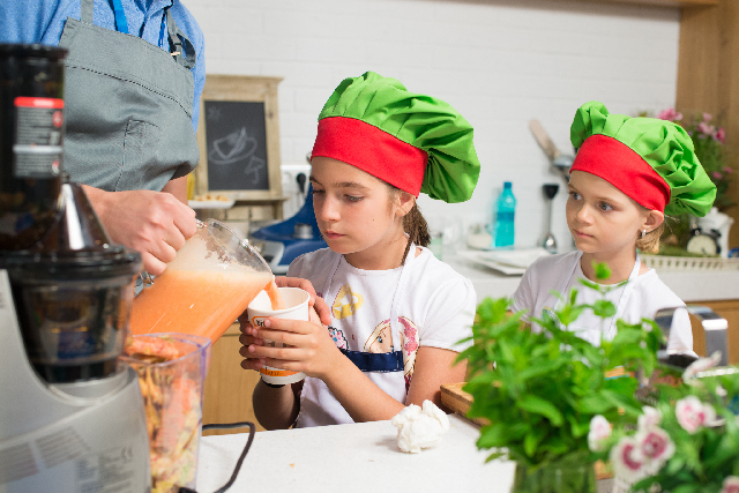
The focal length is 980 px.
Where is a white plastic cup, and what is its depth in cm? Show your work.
Location: (288, 313)
Edge pixels: (276, 385), (281, 288)
Size in pixels = √((281 - 276)² + (385 - 288)²) = 97 px
Real size ≈ 14.3 cm
Distance from the camera = focal length × real size / size in pixels = 980 × 14.3 / 97 = 144.5 cm
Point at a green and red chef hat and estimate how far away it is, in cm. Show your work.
Location: (400, 137)
Edge pixels: (326, 103), (478, 174)
Size in pixels = √((478 - 326)² + (174 - 103)²) = 168 px
Real size ≈ 29.8 cm
Distance from the camera = focal length × real size / size in pixels = 980 × 29.8 / 168 = 173.8 cm
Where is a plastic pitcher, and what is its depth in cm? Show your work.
Location: (202, 285)
Edge pixels: (134, 333), (254, 251)
Size in pixels = √((254 - 134)² + (333 - 251)²) = 145 px
Real size ≈ 19.5 cm
Distance from the camera = focal length × real size / size in pixels = 980 × 19.5 / 145 = 131.8 cm
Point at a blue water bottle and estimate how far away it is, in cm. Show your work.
Location: (505, 217)
Edge pixels: (502, 247), (508, 181)
Size in pixels = √((508 - 502)² + (247 - 181)²) = 66 px
Real size ≈ 22.9 cm
Distance from the camera = focal length × real size / size in pixels = 980 × 22.9 / 66 = 340.0 cm
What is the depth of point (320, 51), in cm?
317.6
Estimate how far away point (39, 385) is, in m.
1.020
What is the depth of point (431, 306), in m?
1.814
